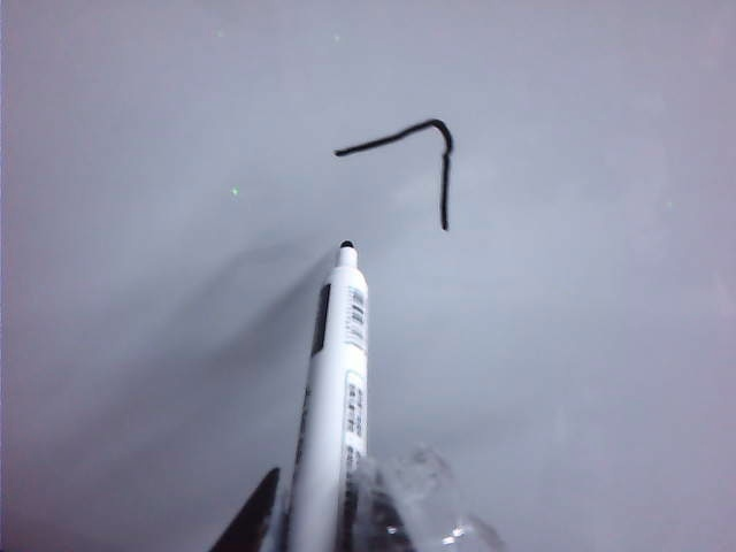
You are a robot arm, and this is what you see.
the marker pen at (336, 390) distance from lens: 4.8 inches
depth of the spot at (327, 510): 3.8 inches
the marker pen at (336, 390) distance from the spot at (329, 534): 1.4 inches
